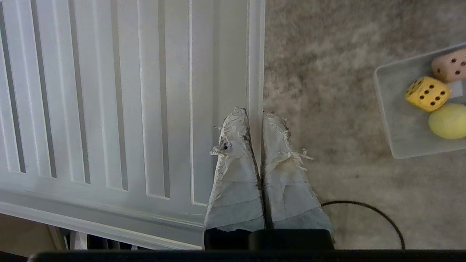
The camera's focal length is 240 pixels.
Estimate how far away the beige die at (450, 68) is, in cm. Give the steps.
Actual span ≈ 5.0 cm
Endpoints: (447, 54), (454, 82)
Span in the image = sqrt((454 - 447)^2 + (82 - 54)^2) = 29 px
Distance = focal length * actual span / span in the image = 240 * 5.0 / 29 = 41.4 cm
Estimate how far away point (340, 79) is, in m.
0.52
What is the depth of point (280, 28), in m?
0.53
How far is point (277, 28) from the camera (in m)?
0.54
